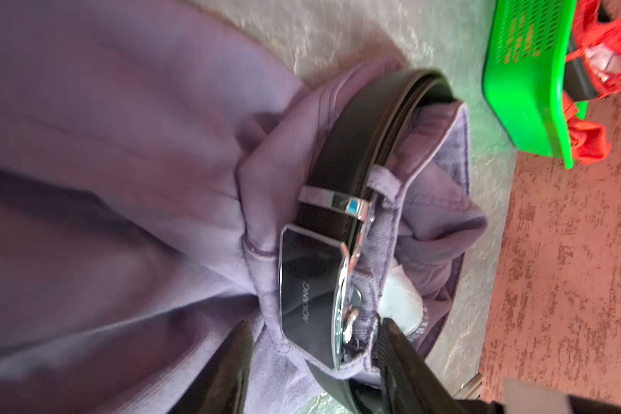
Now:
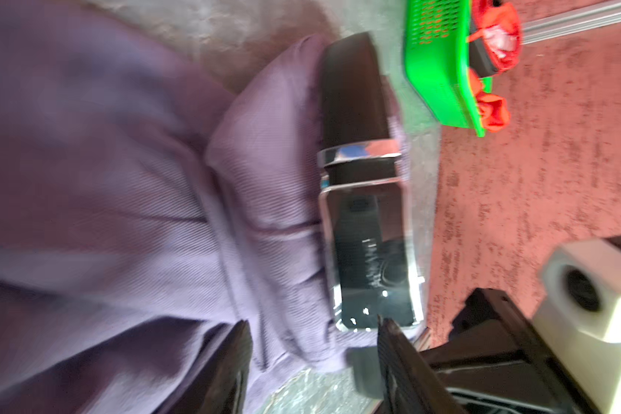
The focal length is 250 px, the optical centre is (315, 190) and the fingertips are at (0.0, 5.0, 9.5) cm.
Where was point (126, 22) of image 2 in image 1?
[248, 35]
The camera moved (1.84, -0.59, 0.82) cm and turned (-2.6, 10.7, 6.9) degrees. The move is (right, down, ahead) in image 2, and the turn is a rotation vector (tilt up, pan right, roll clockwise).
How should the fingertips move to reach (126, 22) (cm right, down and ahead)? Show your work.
Match in image 1: (248, 35)
Lens distortion: small
With the camera's turn undone = (248, 35) rotated by (2.6, -10.7, -6.9) degrees = (170, 19)
Shift in x = 170 - 126 = 44 px
Pixels from centre = 170 - 315 = -145 px
Depth = (focal length * move right - pixels from centre * move ahead) / shift = (250 * 1.84 - (-145) * 0.82) / 44 = (460 - (-118.9)) / 44 = 578.9 / 44 = 13.2 cm
Right of the camera ≈ -10.0 cm
Down from the camera ≈ -8.4 cm
From the fingertips = (right, down, depth) - fingertips = (-10.0, -8.4, 13.2) - (0.0, 5.0, 9.5) = (-10.0, -13.4, 3.7) cm
Would the fingertips close on that exact spot? no
